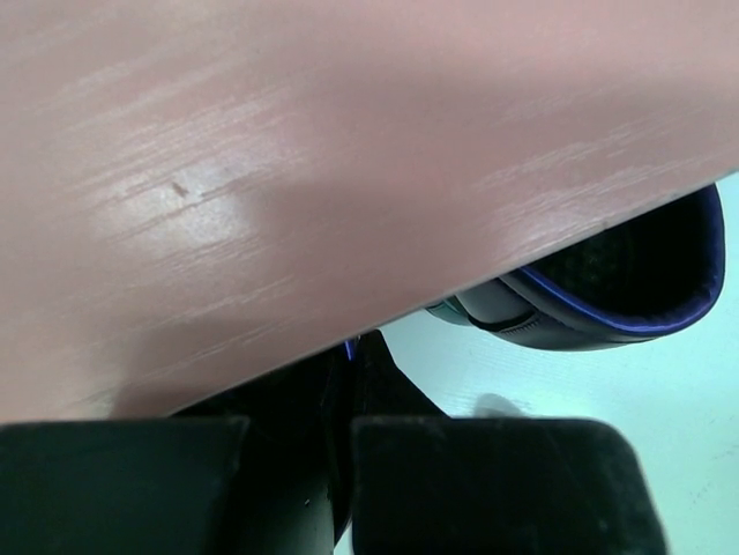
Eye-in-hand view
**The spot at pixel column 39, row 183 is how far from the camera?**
7.3 centimeters, roughly.

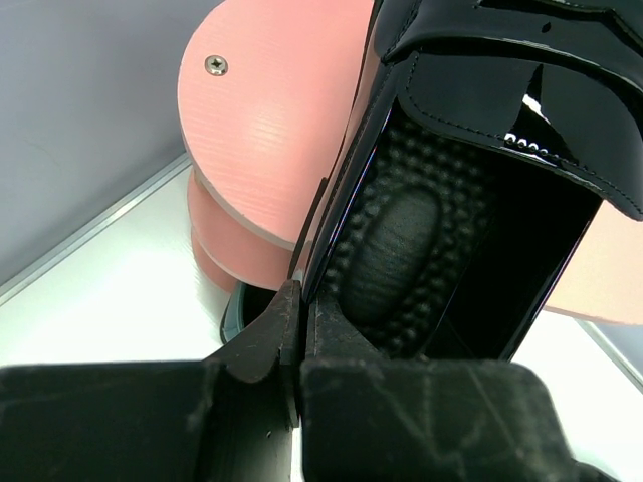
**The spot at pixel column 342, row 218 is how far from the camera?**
11.7 centimeters, roughly.

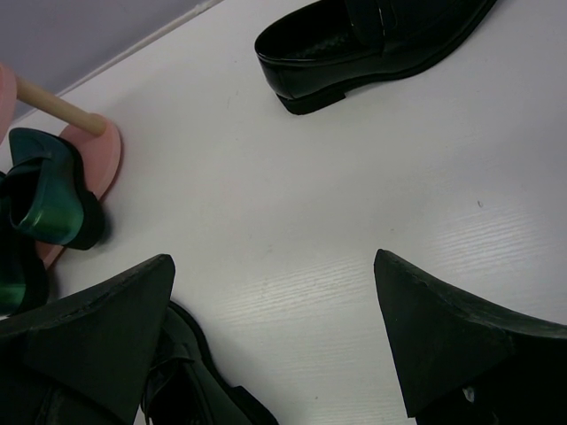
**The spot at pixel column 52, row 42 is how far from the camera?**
65.4 centimeters, roughly.

